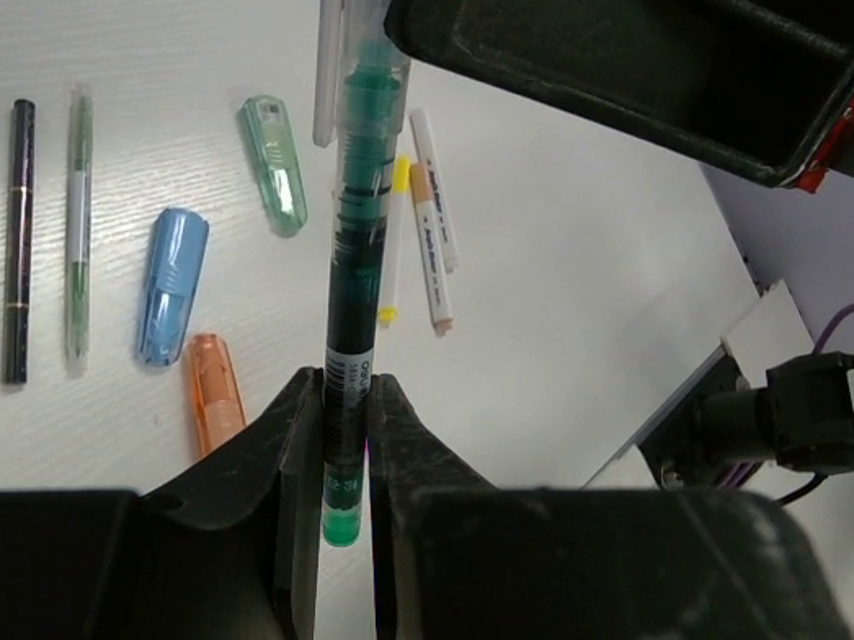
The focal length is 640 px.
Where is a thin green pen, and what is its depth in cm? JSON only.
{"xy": [79, 180], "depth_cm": 32.0}
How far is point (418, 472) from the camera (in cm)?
8.5
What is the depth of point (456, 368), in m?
0.44
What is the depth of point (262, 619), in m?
0.06
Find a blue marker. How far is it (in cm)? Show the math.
Position in the image: (180, 231)
Edge pixels: (154, 365), (185, 210)
Span in the image = √((185 − 154)² + (365 − 210)²) = 158 px
True span ≈ 8.4 cm
Distance = focal length × true span / span in the image = 640 × 8.4 / 158 = 34.0 cm
